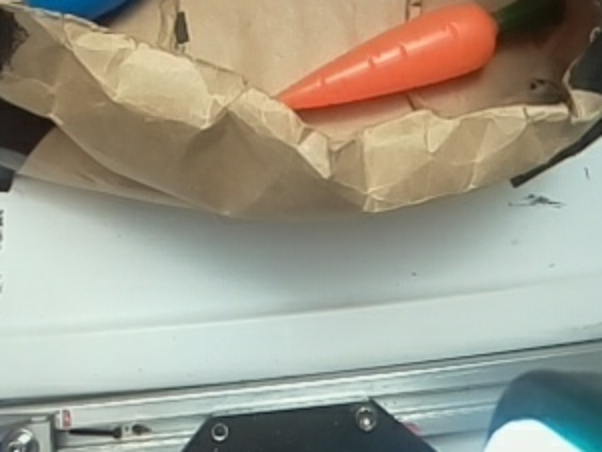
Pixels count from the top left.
Input: paper bag nest visible?
Output: Yes
Input: Does the camera see the point at (63, 43) from a shorter distance than the point at (573, 165)?
Output: Yes
